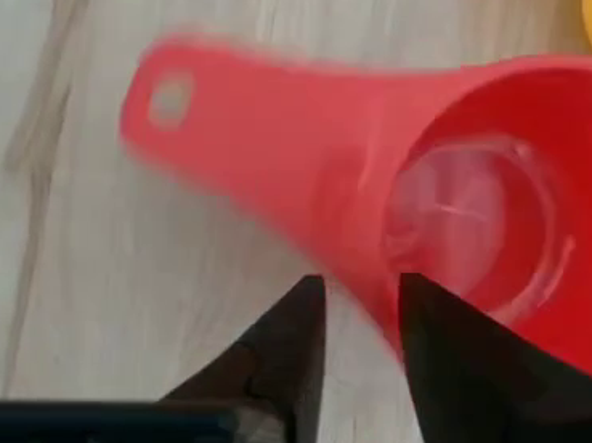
Would the gripper have to move left or right to meet the red cup located at (547, 219)?
Answer: Right.
After going 5 cm forward, am I still short of the red cup located at (547, 219)? Return a boolean.
Answer: False
